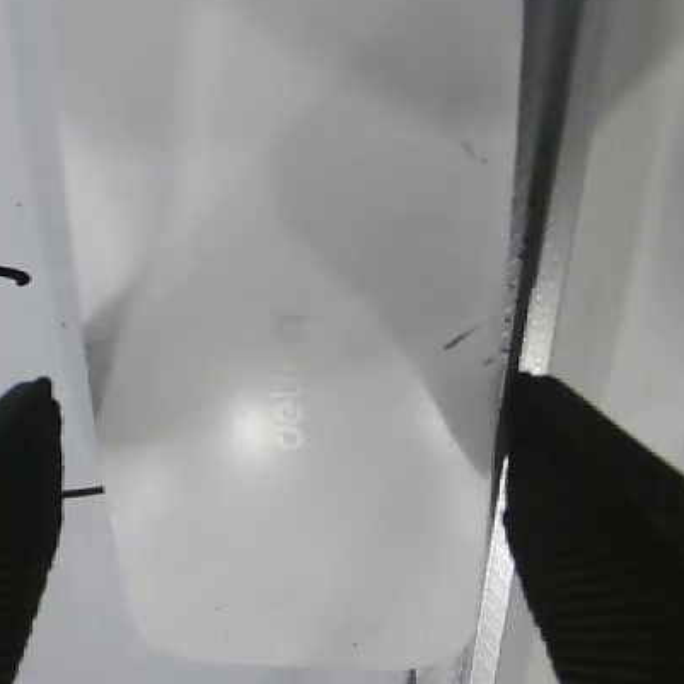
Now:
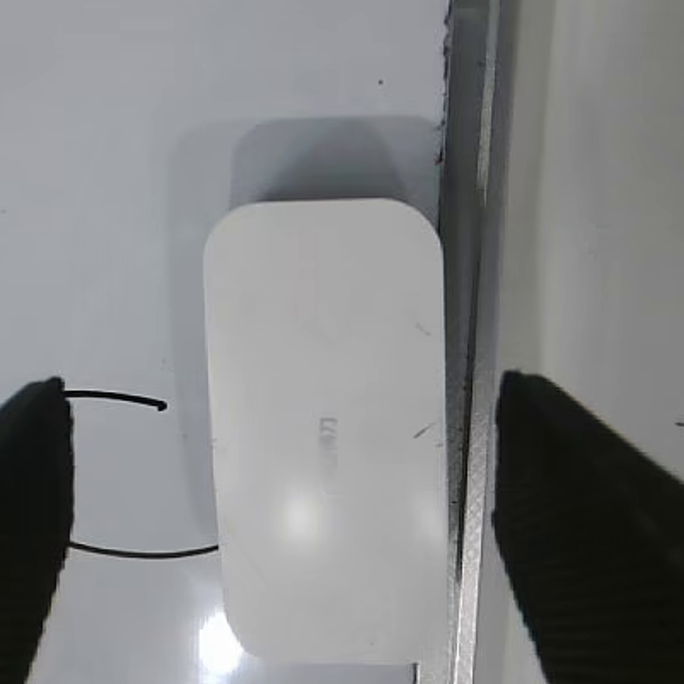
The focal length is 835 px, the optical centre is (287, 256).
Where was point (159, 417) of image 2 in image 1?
[20, 294]
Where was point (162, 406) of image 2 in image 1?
[23, 279]
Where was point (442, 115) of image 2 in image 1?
out of view
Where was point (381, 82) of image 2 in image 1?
out of view
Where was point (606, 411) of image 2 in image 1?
out of view
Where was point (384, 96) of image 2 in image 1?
out of view
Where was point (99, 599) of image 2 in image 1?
out of view
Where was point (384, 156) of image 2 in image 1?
out of view
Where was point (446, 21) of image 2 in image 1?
out of view
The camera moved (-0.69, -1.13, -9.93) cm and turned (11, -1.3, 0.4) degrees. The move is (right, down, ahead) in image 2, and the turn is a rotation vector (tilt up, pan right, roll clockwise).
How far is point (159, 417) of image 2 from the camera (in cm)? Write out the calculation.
Match in image 1: (20, 294)
Lens distortion: small
Without the rotation = (20, 294) rotated by (-11, 1.3, -0.4) degrees = (35, 459)
Parallax in x = 35 - 159 = -124 px
Pixels from centre = 35 - 287 = -252 px
Depth = (focal length * move right - pixels from centre * move ahead) / parallax = (835 * (-0.69) - (-252) * (-9.93)) / (-124) = (-576.15 - 2502.36) / (-124) = -3078.51 / (-124) = 24.8 cm
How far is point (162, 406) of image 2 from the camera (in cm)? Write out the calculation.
Match in image 1: (23, 279)
Lens distortion: small
Without the rotation = (23, 279) rotated by (-11, 1.3, -0.4) degrees = (38, 443)
Parallax in x = 38 - 162 = -124 px
Pixels from centre = 38 - 287 = -249 px
Depth = (focal length * move right - pixels from centre * move ahead) / parallax = (835 * (-0.69) - (-249) * (-9.93)) / (-124) = (-576.15 - 2472.57) / (-124) = -3048.72 / (-124) = 24.6 cm
